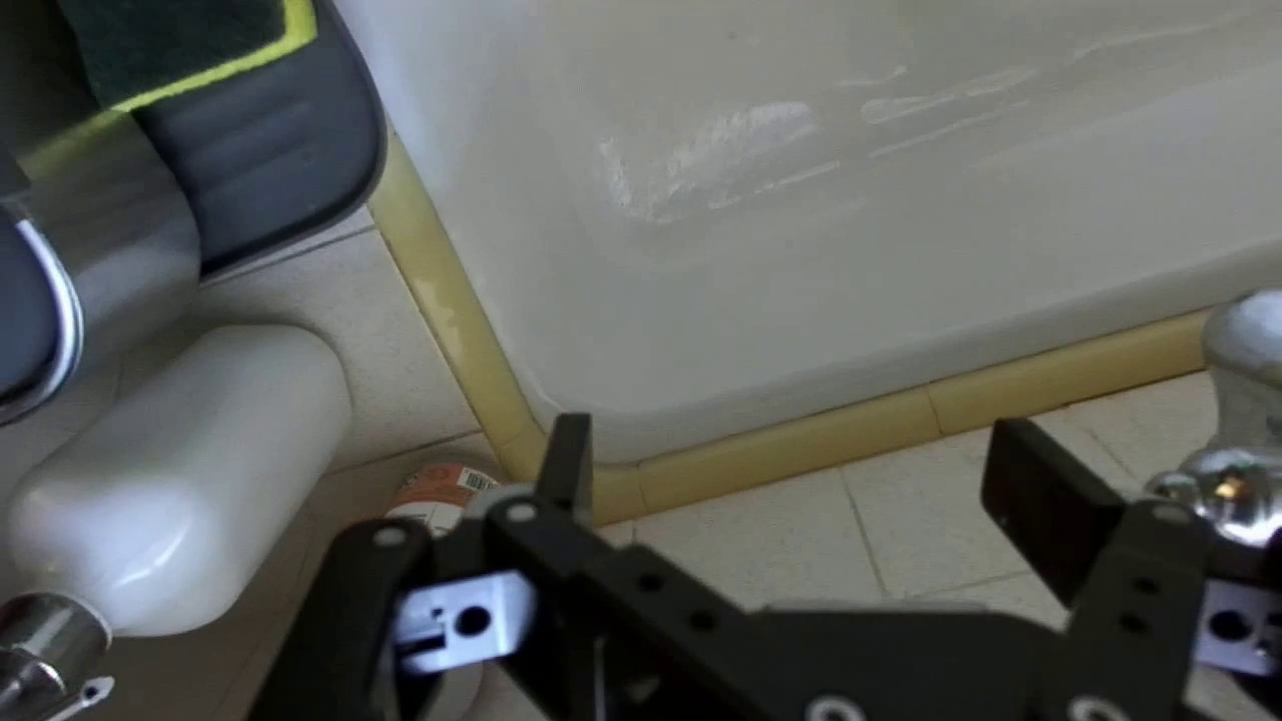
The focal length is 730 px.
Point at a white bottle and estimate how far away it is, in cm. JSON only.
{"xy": [153, 509], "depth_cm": 23.6}
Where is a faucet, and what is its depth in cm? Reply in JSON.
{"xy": [1248, 394], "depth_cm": 19.6}
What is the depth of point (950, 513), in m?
0.312
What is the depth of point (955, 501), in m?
0.319
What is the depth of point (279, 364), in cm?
31.1
